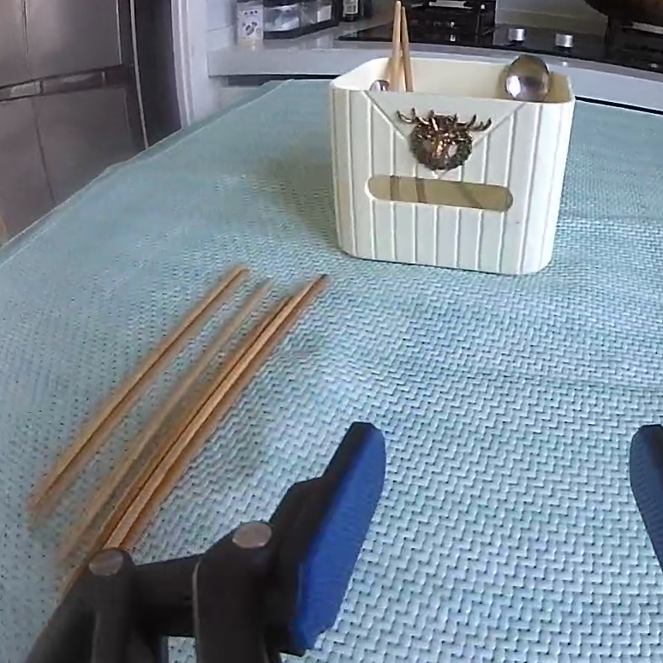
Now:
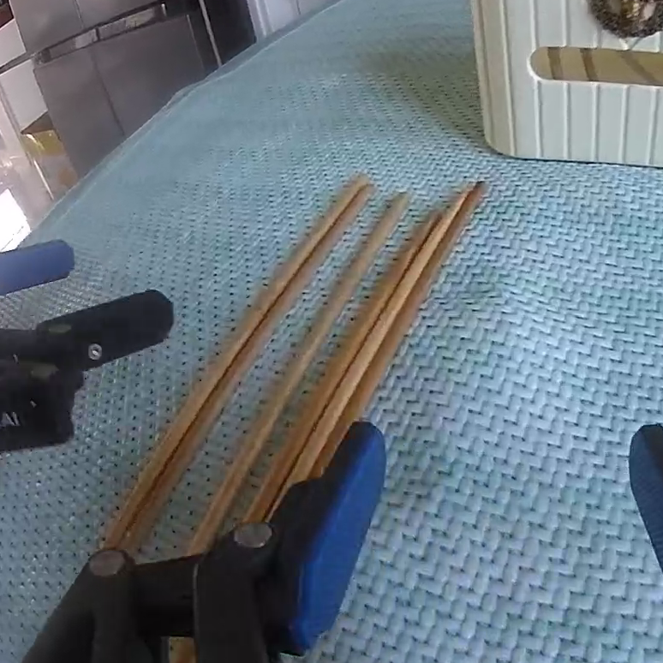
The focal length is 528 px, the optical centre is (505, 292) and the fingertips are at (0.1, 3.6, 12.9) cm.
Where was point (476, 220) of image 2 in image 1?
[317, 302]
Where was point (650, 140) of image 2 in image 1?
[456, 248]
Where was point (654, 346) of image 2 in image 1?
[423, 395]
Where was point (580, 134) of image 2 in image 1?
[403, 242]
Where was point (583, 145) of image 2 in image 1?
[406, 250]
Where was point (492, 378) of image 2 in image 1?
[305, 406]
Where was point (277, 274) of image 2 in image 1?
[173, 329]
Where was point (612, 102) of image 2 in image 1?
[427, 218]
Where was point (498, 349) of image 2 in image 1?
[312, 388]
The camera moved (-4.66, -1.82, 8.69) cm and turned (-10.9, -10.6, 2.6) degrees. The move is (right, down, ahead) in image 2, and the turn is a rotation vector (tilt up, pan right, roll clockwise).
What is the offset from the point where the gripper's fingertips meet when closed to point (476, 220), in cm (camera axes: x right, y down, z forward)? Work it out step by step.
Same point in image 1: (317, 302)
Lens distortion: too large to triangulate
Estimated depth ≈ 25.0 cm
Right of the camera = (x - centre x) * depth / focal length = (476 - 505) * 25.0 / 528 = -1.4 cm
Down from the camera = (y - centre y) * depth / focal length = (220 - 292) * 25.0 / 528 = -3.4 cm
Offset = (right, down, depth) - fingertips = (-1.4, -3.4, 25.0) - (0.1, 3.6, 12.9) = (-1.5, -7.0, 12.1) cm
Between the fingers? no
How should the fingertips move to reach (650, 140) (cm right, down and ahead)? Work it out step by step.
Same point in image 1: (456, 248)
Lens distortion: too large to triangulate
Estimated depth ≈ 26.3 cm
Right of the camera ≈ 7.7 cm
Down from the camera ≈ -8.0 cm
Offset = (right, down, depth) - fingertips = (7.7, -8.0, 26.3) - (0.1, 3.6, 12.9) = (7.6, -11.6, 13.4) cm
Between the fingers? no
